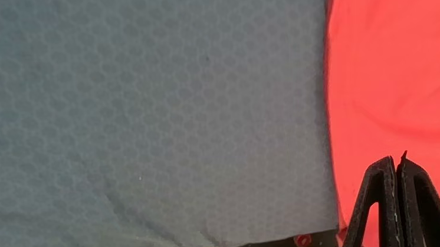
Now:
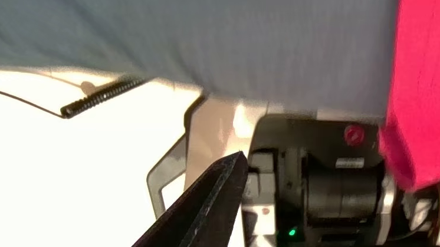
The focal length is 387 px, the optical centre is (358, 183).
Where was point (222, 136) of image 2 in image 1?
out of view
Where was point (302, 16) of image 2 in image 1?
[278, 190]
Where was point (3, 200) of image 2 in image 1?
out of view
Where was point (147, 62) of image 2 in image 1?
[181, 243]
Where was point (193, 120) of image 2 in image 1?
out of view
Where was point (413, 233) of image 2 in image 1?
out of view
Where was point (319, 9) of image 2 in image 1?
[287, 183]
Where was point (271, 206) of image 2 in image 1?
out of view
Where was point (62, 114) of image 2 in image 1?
out of view
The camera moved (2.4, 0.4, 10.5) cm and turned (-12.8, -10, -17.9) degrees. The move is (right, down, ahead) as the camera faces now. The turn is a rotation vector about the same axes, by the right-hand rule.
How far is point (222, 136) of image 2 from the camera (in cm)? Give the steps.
Same point in image 1: out of view, so can't triangulate
Estimated depth ≈ 51.4 cm
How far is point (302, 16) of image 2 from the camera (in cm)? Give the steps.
Same point in image 1: (278, 190)
Lens distortion: small
Corrected for the turn = (278, 190) rotated by (12.8, 10, 17.9) degrees = (360, 89)
Disparity in y = 89 - 16 = 73 px
Pixels from centre = 89 - 183 = -94 px
Depth = (focal length * move down - pixels from centre * move ahead) / disparity = (387 * 0.4 - (-94) * 10.5) / 73 = (154.8 - (-987)) / 73 = 1141.8 / 73 = 15.6 cm
